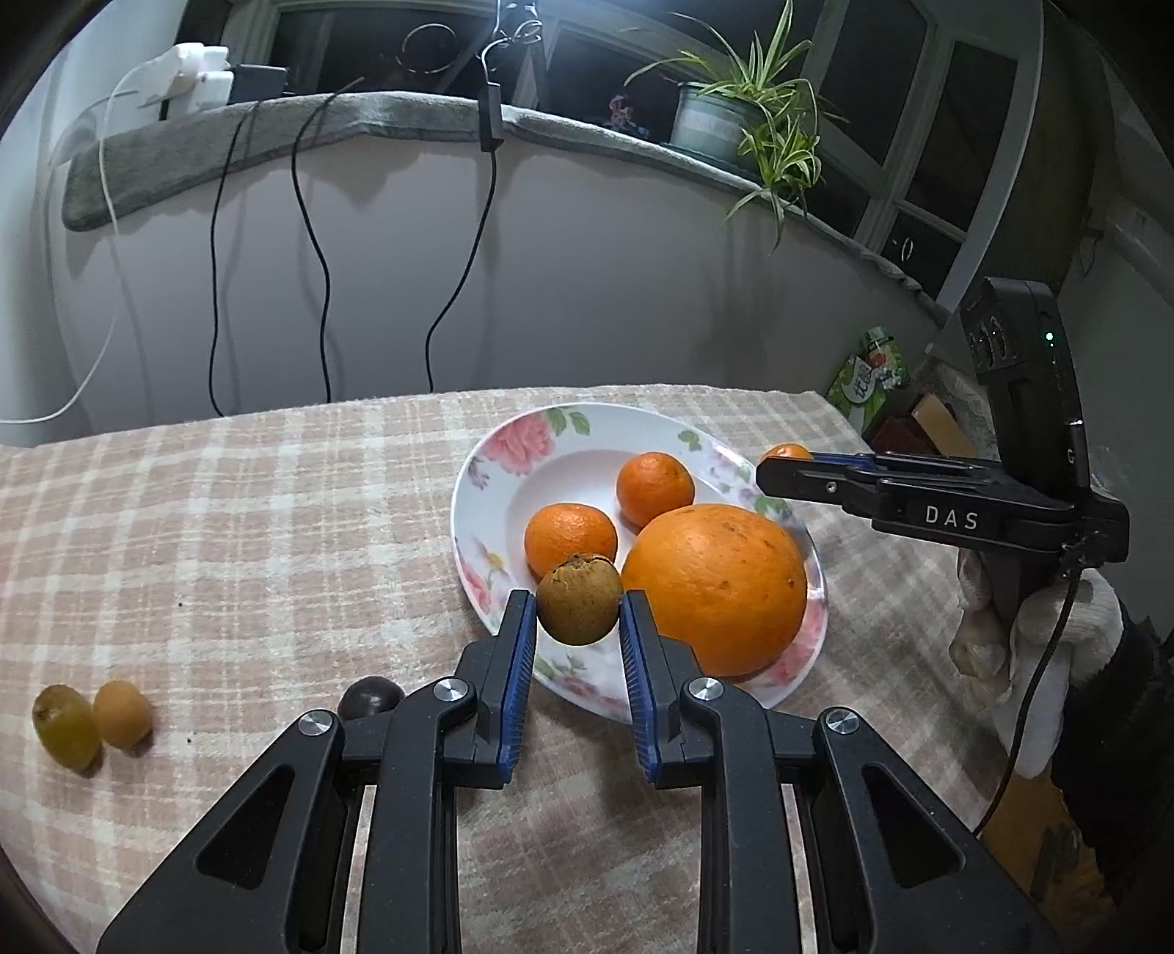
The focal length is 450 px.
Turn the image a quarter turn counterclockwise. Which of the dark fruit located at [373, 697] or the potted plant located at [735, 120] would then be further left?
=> the potted plant
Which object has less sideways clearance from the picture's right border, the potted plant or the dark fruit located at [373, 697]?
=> the potted plant
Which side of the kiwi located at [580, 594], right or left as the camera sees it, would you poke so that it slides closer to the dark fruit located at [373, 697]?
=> right
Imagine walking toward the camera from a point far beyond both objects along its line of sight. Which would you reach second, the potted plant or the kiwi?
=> the kiwi
